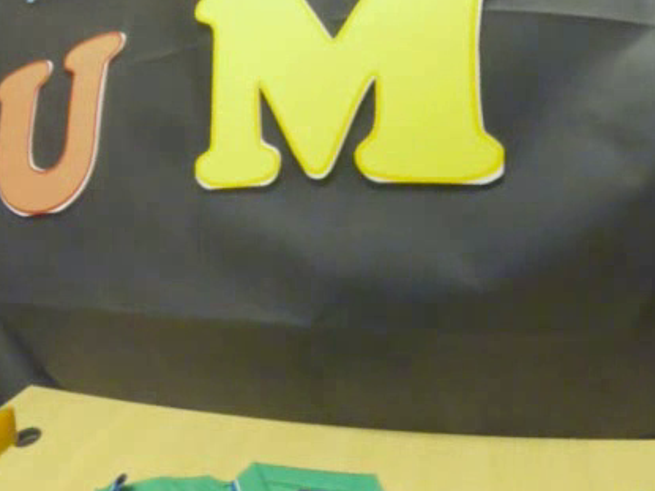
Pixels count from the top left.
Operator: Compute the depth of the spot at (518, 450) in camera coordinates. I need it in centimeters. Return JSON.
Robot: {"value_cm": 53.2}
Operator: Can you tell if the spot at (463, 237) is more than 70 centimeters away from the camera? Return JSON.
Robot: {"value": false}
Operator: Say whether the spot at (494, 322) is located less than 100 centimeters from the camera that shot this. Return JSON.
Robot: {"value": true}
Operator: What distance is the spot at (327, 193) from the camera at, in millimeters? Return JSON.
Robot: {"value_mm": 529}
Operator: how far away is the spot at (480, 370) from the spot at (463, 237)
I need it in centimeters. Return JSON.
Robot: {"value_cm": 17.9}
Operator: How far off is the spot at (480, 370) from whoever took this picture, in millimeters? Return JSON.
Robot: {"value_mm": 533}
